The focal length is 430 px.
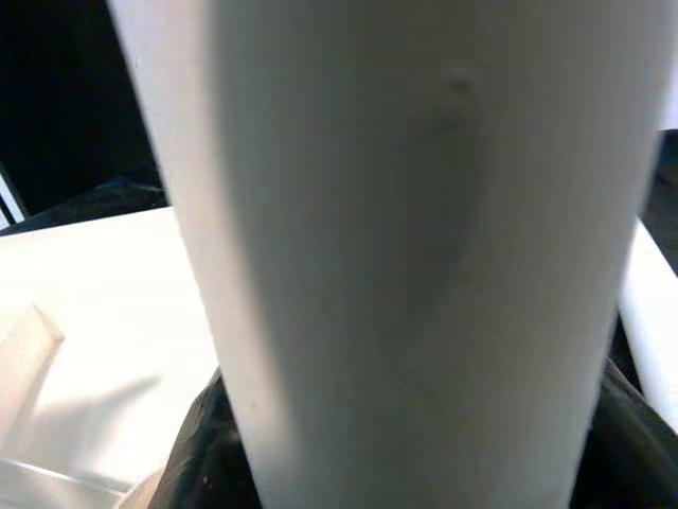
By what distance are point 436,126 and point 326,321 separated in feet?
0.081

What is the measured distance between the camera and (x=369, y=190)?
0.044m

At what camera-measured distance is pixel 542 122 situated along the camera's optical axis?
0.045 m

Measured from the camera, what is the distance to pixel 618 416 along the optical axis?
6.3 cm

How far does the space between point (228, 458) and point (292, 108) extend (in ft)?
0.159

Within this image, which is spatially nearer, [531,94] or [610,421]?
[531,94]

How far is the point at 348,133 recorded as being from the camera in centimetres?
4.2

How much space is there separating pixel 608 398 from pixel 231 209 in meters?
0.062

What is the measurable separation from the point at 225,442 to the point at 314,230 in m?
0.036

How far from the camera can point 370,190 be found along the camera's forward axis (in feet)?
0.145

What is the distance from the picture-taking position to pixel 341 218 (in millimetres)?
45

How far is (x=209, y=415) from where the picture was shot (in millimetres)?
65

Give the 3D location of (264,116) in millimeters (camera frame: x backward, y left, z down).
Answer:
(-43, 8, -13)

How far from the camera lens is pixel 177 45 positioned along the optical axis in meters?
0.044

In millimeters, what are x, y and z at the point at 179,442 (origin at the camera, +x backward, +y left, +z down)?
(-63, 23, 28)

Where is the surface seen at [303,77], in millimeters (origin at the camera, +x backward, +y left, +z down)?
(-41, 3, -16)

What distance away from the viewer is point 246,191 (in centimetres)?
4.7
